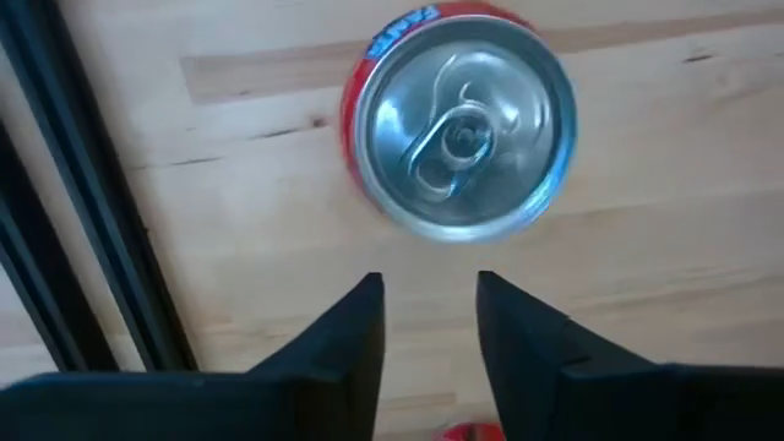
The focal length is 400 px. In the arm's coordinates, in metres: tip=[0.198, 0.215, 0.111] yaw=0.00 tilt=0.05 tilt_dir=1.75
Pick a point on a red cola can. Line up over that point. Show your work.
Red cola can: at (458, 109)
Spot straight below the gripper: (415, 192)
Gap right in the picture ≈ 0.006 m
Gap up in the picture ≈ 0.049 m
Picture right, in the arm's axes = (cos(yaw), sin(yaw)) = (cos(0.00), sin(0.00)) = (1.000, 0.000)
Picture up, in the arm's axes = (-sin(yaw), cos(yaw)) = (0.000, 1.000)
Move = gap right · picture right + gap up · picture up = 0.006 · (1.000, 0.000) + 0.049 · (0.000, 1.000) = (0.006, 0.049) m
Goal = tip + move = (0.198, 0.215) + (0.006, 0.049) = (0.204, 0.264) m
Distance to move = √(0.006² + 0.049²) = 0.049 m
Lined up to begin with (within 0.02 m)? 0.049 ≥ 0.02, so no
